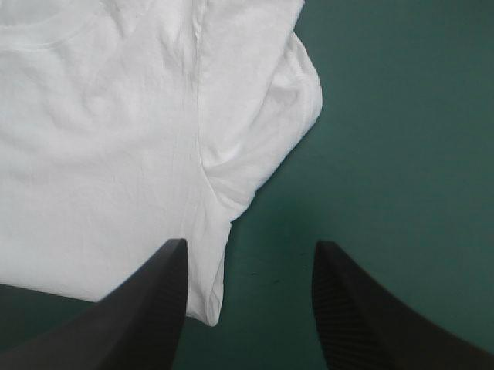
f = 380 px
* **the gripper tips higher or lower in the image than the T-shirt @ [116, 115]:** Lower
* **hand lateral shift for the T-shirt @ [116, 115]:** Left 114 mm
